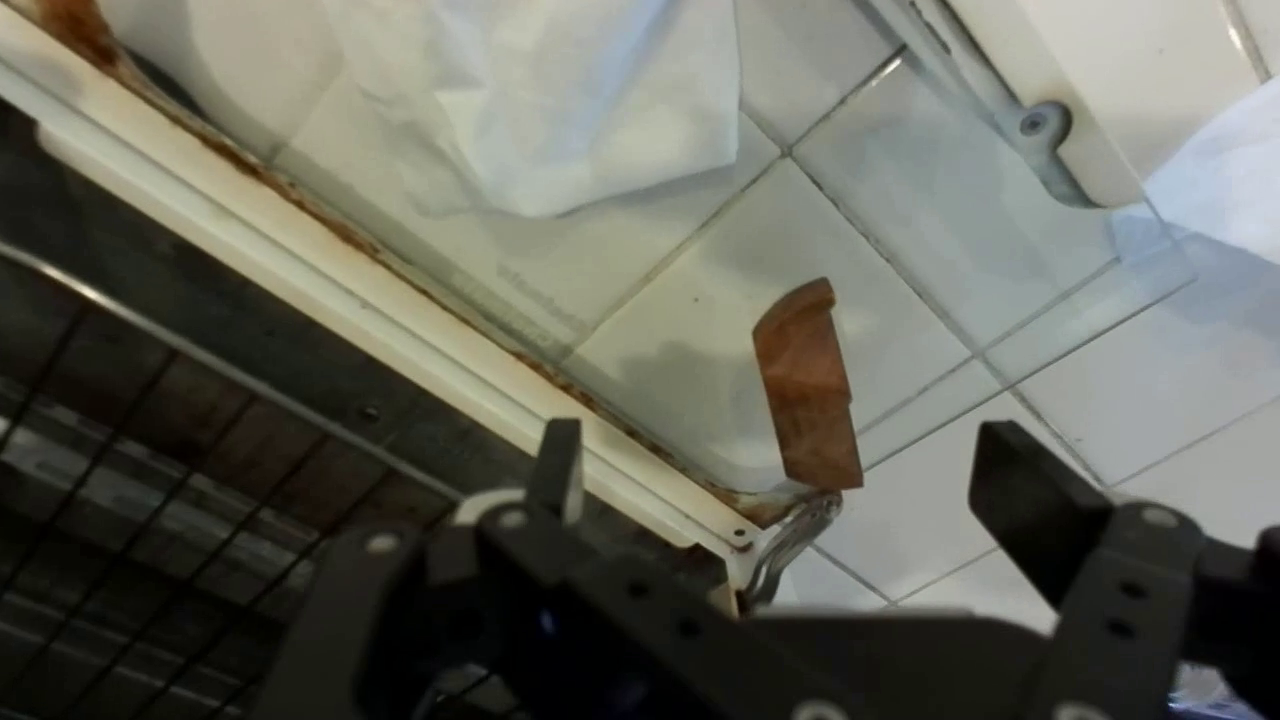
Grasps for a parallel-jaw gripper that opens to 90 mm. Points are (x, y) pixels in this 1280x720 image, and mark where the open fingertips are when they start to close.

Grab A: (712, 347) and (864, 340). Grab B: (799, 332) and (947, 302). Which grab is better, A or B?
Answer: A

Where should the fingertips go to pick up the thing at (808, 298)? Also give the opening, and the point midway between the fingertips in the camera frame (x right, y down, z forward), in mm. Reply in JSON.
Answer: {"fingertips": [[721, 366], [862, 331]], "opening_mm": 46, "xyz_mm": [48, -4, 238]}

